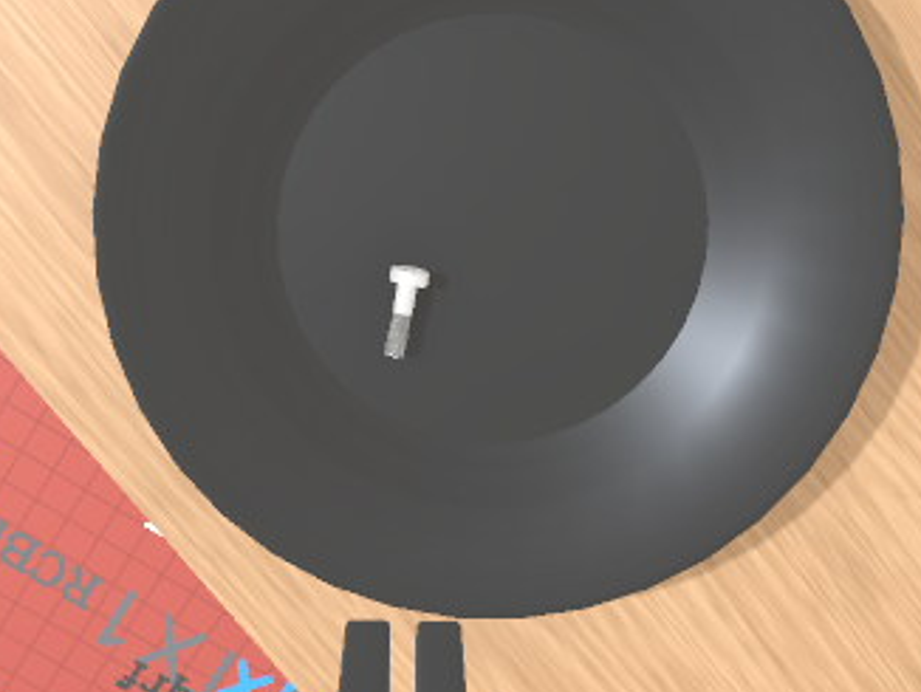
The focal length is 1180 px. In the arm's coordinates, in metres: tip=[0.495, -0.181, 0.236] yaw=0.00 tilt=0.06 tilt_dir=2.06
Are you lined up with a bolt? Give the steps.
Bolt: pixel (402, 306)
Where the gripper would land: (427, 339)
Offset right in the image ≈ -0.006 m
Offset up in the image ≈ 0.010 m
Image right, in the arm's axes = (cos(yaw), sin(yaw)) = (cos(0.00), sin(0.00)) = (1.000, 0.000)
Image up, in the arm's axes = (-sin(yaw), cos(yaw)) = (0.000, 1.000)
Move = offset right × image right + offset up × image up = -0.006 × (1.000, 0.000) + 0.010 × (0.000, 1.000) = (-0.006, 0.010) m
New position = tip + move = (0.495, -0.181) + (-0.006, 0.010) = (0.489, -0.171) m
Distance to move = √((-0.006)² + 0.010²) = 0.012 m
Lined up (within 0.02 m)? 0.012 < 0.02, so yes
